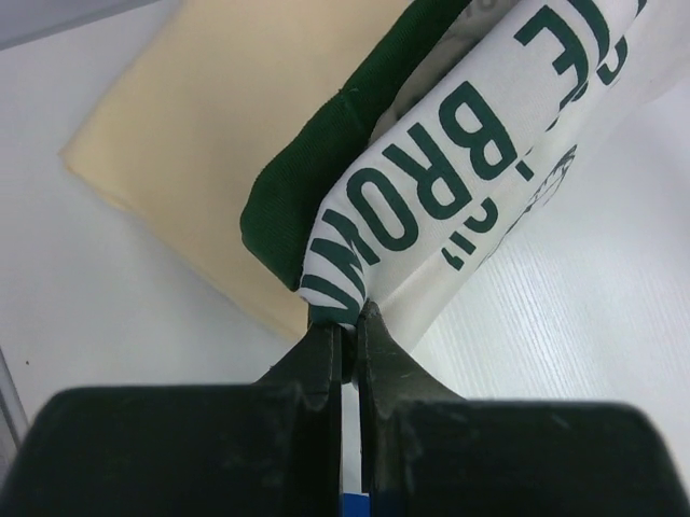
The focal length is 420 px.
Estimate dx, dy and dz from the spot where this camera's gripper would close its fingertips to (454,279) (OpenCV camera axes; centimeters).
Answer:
(3.9, -1.1, 1.5)

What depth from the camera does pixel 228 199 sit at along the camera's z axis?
0.980 feet

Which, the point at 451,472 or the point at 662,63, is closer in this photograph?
the point at 451,472

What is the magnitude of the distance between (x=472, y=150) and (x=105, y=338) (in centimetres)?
33.3

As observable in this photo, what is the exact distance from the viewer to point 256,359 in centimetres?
34.7

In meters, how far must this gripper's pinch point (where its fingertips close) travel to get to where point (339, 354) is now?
0.053

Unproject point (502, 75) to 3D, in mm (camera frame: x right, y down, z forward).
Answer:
(45, -54, 123)

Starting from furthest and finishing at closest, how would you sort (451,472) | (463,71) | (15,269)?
(15,269) → (463,71) → (451,472)

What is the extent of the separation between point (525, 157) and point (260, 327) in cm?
25.5

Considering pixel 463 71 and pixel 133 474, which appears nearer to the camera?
pixel 133 474

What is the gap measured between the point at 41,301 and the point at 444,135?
0.359 meters

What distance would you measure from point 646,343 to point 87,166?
468 millimetres

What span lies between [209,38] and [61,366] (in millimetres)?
282

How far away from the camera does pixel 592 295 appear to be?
360 millimetres

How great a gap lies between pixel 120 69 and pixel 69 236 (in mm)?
145

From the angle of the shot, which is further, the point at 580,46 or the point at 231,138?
the point at 231,138

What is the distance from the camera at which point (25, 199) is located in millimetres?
341

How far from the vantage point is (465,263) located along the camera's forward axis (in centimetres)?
16.3

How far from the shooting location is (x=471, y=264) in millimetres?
165

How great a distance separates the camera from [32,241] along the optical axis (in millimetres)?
340

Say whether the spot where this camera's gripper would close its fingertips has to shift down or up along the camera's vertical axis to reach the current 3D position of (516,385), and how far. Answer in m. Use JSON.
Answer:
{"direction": "down", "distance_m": 0.088}

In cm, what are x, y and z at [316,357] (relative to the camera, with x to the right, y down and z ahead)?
(-0.8, 2.2, 9.3)

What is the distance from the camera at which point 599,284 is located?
1.181 ft

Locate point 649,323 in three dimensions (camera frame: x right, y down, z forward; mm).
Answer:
(259, 56, 360)

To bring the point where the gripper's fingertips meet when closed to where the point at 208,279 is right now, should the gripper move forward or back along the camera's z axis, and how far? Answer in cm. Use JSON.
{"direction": "forward", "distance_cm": 15.6}

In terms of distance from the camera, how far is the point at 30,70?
0.345 metres

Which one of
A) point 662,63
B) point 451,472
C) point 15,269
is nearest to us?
point 451,472
